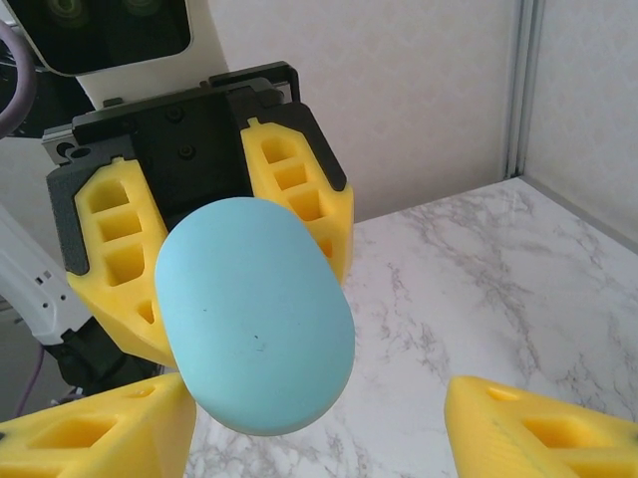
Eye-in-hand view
Tell me which of point x=509, y=174 and point x=308, y=407 is more distant from the lens. Answer: point x=509, y=174
Depth of point x=223, y=19 from the viewer (cm)? Answer: 58.0 centimetres
Say how far point x=223, y=19 is from point x=108, y=423. Measure in cm. Answer: 63.6 centimetres
In this image, is point x=140, y=412 over 20 centimetres away from the camera? Answer: no
Given point x=261, y=93 and point x=323, y=364, return the one closer to the camera. Answer: point x=323, y=364
I want to know how far point x=108, y=423 is from the camera. Measure in cm. Answer: 7.0 centimetres
How much is the distance from point x=308, y=407 to point x=509, y=174 (cm)? Answer: 88.7 centimetres
